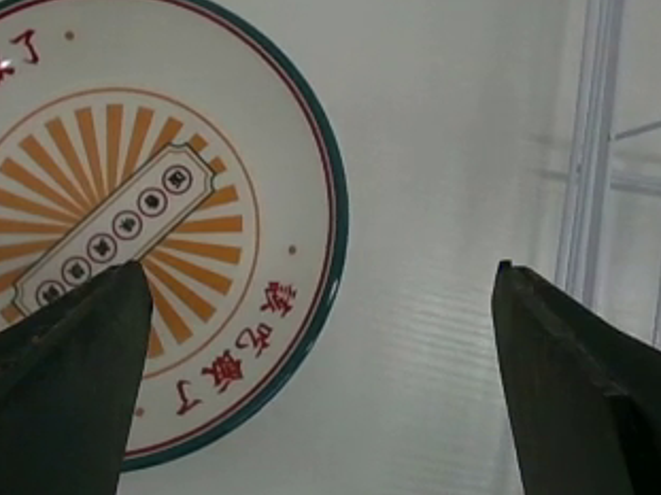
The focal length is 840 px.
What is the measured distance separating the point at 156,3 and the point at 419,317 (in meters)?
0.174

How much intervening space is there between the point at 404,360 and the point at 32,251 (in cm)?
16.3

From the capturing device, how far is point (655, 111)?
0.366m

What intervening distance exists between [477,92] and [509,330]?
251mm

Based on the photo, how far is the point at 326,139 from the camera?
0.341 m

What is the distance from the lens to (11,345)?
0.106 m

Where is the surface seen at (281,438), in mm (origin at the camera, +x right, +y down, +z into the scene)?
(-20, 79, 353)

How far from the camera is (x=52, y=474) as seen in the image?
4.18 inches

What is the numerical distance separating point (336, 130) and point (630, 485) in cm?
29.6

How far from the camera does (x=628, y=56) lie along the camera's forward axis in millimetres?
368

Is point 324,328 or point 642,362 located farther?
point 324,328

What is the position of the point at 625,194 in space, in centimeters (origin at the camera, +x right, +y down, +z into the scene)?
(13.1, -2.4, 36.3)

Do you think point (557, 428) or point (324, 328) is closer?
point (557, 428)

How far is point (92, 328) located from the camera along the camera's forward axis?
0.396ft

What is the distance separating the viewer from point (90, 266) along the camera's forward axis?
0.353 m

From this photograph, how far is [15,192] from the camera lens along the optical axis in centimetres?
35.4

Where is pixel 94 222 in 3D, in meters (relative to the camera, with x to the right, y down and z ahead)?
(-0.099, -0.011, 0.354)

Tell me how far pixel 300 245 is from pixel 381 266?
37 mm

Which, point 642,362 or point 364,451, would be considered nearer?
point 642,362

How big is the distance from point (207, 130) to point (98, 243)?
6.6cm

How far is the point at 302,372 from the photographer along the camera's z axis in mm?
355
